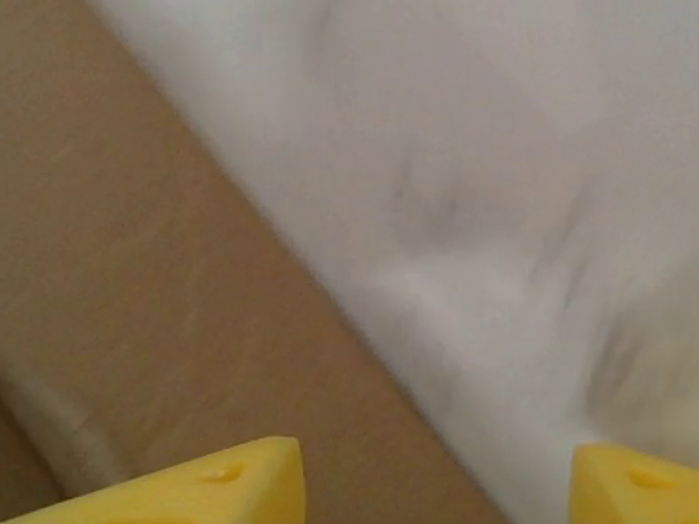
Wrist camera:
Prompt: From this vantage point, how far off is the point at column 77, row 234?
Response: 11.8 cm

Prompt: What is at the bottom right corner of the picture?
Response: It looks like the tip of one of the gripper's fingers.

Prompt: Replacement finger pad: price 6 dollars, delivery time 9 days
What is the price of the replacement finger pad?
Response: The replacement finger pad costs 6 dollars.

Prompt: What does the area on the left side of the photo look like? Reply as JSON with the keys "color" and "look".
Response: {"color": "brown", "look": "plain with faint creases"}

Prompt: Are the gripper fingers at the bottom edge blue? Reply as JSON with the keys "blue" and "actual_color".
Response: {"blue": false, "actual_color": "yellow"}

